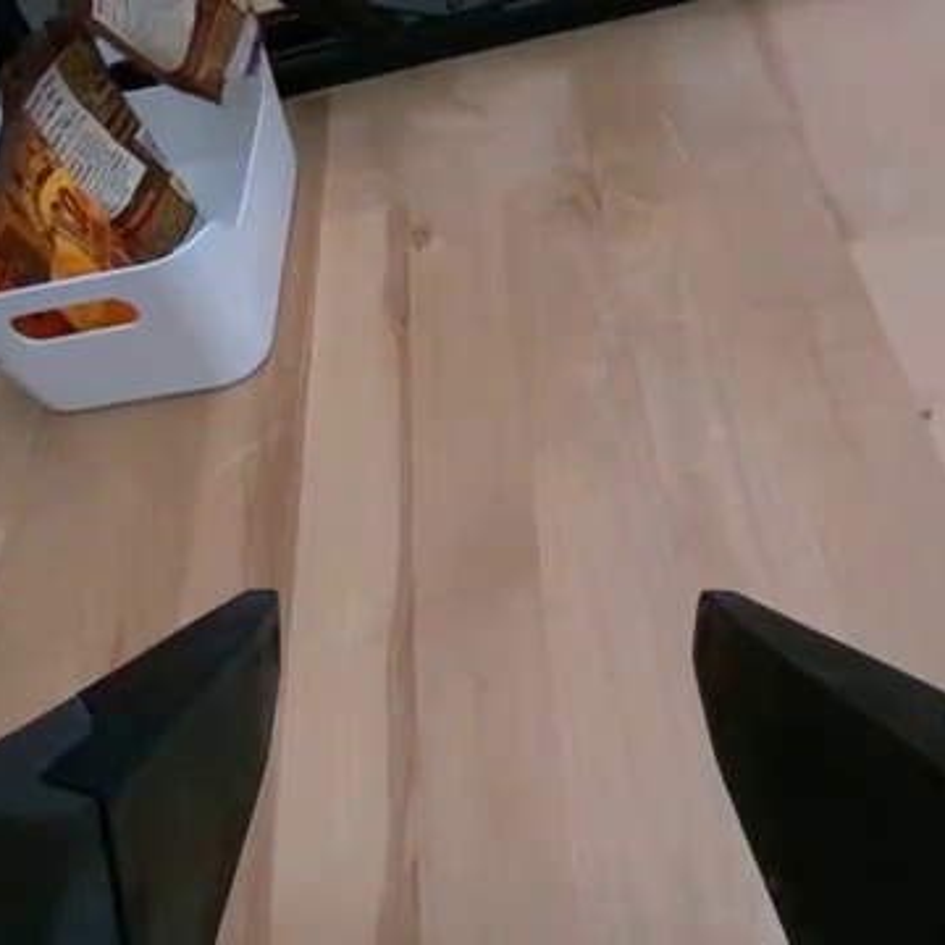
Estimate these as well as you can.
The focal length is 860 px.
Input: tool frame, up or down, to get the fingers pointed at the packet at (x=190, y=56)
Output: up
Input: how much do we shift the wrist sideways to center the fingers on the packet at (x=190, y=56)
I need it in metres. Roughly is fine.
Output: left 0.11 metres
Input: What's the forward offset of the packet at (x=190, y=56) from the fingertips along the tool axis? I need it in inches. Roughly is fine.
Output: 12 inches
